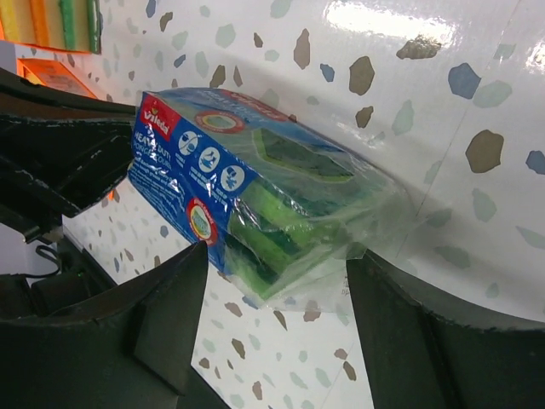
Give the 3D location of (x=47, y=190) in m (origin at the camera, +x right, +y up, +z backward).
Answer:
(-0.128, 0.011, -0.183)

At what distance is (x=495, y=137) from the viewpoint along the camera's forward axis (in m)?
0.144

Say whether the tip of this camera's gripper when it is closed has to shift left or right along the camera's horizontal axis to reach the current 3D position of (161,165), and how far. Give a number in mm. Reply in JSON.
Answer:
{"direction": "left", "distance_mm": 58}

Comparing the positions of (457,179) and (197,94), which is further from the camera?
(197,94)

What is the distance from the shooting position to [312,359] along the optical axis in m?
0.244

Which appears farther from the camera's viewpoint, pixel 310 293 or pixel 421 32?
pixel 310 293

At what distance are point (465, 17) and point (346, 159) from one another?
7.8 centimetres

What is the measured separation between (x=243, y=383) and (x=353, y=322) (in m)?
0.151

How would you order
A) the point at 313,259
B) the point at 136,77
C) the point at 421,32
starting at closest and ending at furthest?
the point at 313,259
the point at 421,32
the point at 136,77

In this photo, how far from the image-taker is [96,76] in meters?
0.348

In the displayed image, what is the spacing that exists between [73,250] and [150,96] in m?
0.414

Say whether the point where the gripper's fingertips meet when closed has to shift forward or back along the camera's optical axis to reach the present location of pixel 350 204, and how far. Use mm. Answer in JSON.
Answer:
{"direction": "back", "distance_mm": 18}

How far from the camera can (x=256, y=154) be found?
0.147 meters

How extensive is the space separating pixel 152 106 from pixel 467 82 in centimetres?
15.1

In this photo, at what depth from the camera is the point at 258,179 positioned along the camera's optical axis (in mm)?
134

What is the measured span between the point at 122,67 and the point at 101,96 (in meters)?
0.055

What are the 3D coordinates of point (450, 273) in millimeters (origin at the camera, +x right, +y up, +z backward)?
(87, -32, -169)

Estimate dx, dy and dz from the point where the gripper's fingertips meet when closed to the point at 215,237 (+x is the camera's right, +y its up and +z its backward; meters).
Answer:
(-0.027, 0.006, -0.002)

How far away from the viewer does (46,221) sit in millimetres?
189

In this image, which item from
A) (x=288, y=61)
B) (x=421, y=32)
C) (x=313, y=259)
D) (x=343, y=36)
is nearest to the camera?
(x=313, y=259)

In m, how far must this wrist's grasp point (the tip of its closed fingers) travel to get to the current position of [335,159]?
0.051

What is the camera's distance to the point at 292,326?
0.249 m

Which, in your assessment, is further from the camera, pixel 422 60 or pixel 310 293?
pixel 310 293

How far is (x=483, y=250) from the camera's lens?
15.7 centimetres

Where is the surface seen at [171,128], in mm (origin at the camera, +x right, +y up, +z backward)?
(-53, 40, -164)

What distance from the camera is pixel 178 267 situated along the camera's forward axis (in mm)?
110

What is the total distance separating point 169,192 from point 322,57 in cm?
11.1
